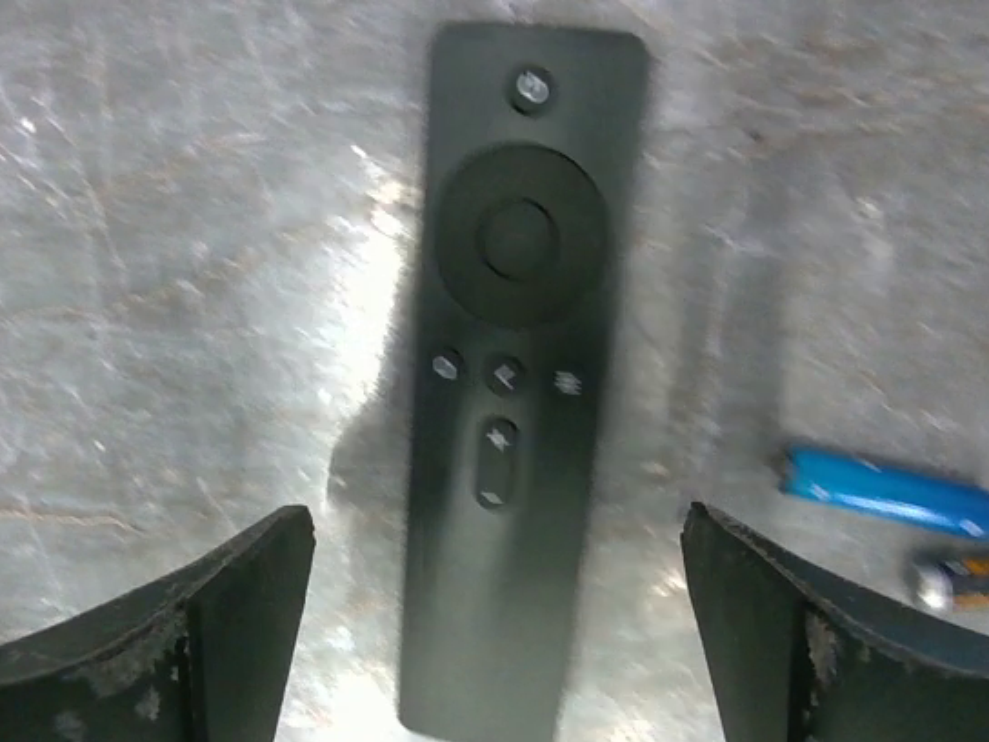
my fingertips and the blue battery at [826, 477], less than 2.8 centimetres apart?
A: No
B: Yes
A
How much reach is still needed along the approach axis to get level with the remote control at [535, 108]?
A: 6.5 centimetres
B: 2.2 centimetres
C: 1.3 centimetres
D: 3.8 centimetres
D
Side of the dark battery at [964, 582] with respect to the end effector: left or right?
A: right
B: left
A
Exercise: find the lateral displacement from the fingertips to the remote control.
0.8 centimetres right
